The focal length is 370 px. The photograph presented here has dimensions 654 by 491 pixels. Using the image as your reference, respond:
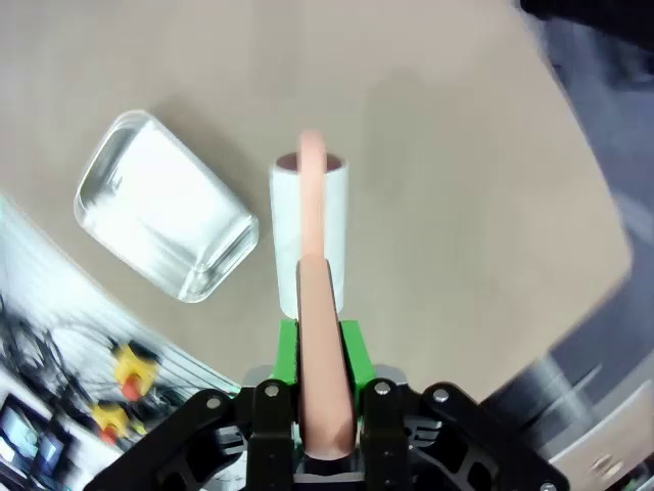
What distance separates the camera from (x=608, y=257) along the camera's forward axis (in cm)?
47.8

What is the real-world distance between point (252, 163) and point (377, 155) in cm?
13.2

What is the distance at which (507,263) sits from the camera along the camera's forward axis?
0.461 meters

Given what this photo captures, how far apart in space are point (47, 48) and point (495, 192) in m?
0.561

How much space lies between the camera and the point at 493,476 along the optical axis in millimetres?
74

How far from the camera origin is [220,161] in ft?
1.223

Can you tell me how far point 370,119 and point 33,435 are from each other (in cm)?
106.2

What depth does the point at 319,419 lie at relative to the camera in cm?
10.3

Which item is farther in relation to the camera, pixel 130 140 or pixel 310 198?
pixel 130 140

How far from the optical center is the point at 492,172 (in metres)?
0.403

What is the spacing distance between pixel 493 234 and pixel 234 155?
325mm

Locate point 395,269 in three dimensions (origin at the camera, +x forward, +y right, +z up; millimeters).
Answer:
(450, 82, -21)

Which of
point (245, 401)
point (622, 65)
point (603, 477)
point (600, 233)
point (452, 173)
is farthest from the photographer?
point (603, 477)

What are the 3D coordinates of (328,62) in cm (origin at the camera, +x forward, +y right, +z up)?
(33.7, 0.0, 18.8)

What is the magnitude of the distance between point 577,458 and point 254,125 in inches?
60.78

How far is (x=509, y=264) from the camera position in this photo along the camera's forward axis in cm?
46.3

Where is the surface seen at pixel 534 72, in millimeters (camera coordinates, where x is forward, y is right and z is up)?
(349, 240, 209)

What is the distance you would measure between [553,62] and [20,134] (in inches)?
62.38

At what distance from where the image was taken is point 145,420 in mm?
706

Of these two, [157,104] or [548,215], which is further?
[548,215]

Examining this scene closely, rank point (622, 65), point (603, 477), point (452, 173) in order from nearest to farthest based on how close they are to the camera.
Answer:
point (452, 173)
point (622, 65)
point (603, 477)

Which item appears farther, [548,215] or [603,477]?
[603,477]

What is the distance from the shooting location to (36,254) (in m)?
0.545
